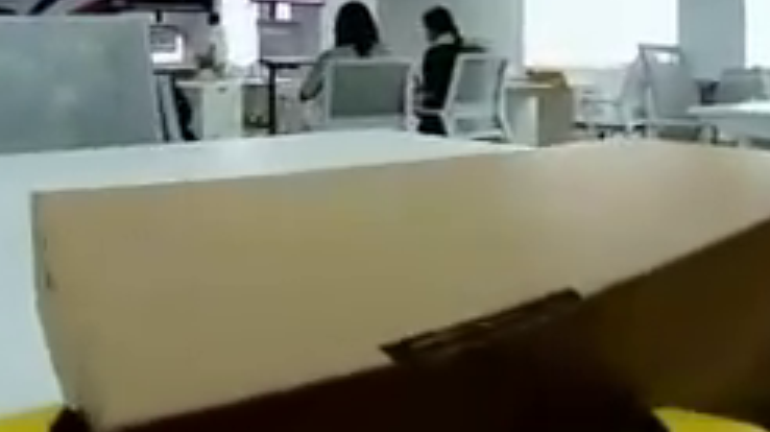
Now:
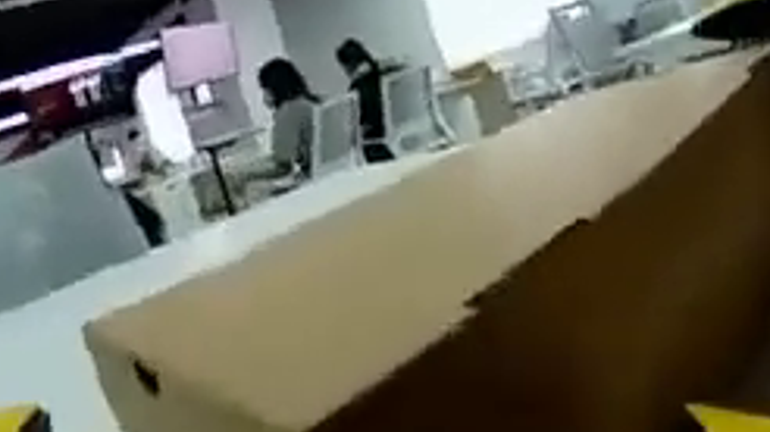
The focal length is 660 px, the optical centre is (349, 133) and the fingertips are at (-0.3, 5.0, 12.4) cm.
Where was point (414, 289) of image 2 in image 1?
[357, 294]
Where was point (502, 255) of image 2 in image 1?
[465, 300]
